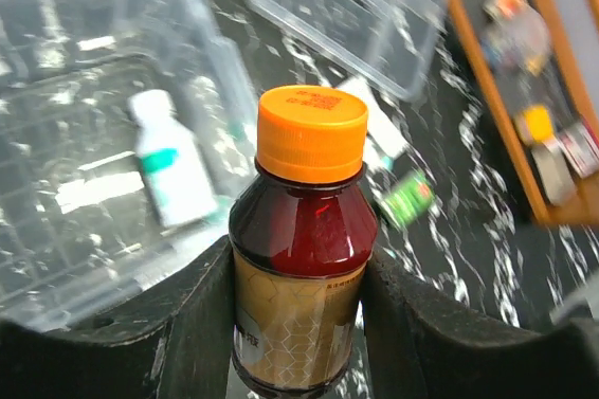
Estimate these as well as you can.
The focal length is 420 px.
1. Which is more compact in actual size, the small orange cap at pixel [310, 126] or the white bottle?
small orange cap
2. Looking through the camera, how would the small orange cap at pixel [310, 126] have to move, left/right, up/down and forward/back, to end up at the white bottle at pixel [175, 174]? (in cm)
10 left; 0 down; 21 forward
